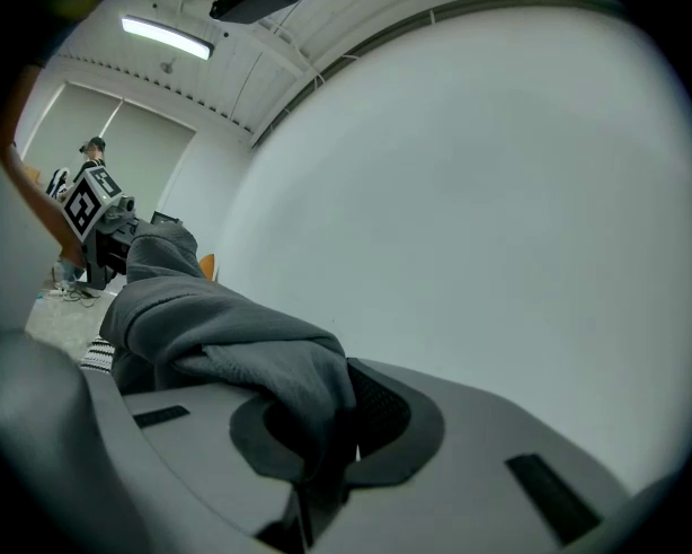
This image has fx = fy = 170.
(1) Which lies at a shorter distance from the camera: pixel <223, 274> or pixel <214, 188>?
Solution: pixel <223, 274>
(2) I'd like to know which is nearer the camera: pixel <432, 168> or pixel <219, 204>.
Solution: pixel <432, 168>
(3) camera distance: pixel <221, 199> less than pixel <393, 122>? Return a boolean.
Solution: false
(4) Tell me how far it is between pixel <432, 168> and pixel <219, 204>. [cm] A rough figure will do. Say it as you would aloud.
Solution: three hundred four centimetres
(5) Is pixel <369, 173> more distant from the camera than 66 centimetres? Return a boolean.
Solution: false
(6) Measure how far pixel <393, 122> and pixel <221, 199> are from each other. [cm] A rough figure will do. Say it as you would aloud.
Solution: two hundred ninety-one centimetres
